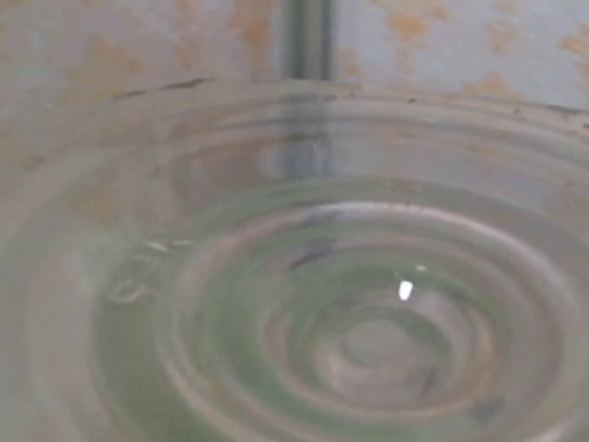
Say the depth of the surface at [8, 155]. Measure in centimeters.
36.6 centimeters
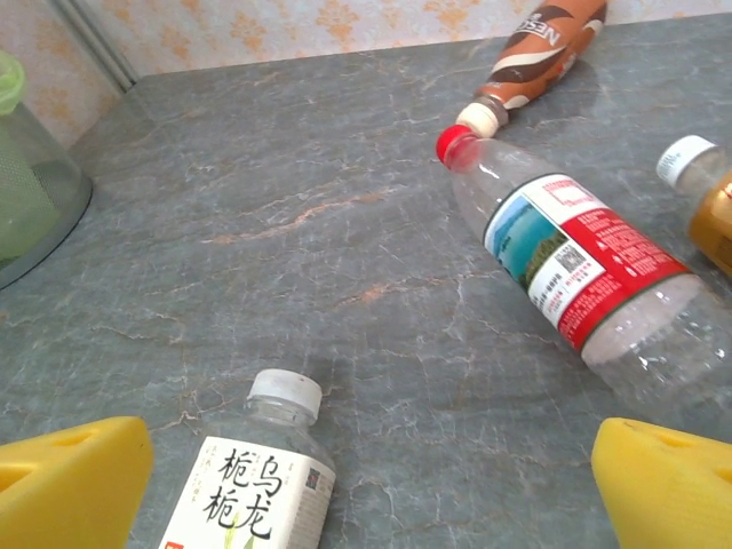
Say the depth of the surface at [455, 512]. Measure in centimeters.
21.9 centimeters
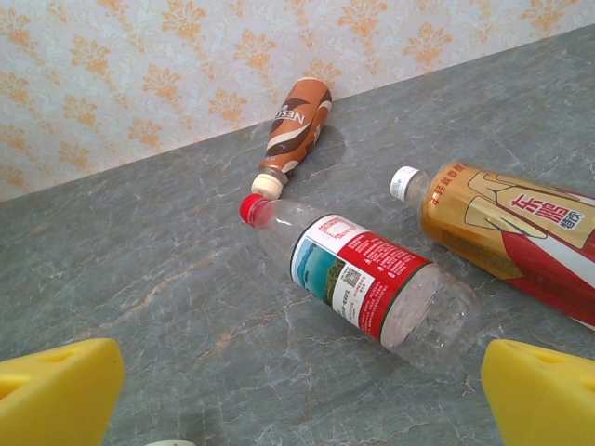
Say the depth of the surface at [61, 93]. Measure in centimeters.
52.3 centimeters
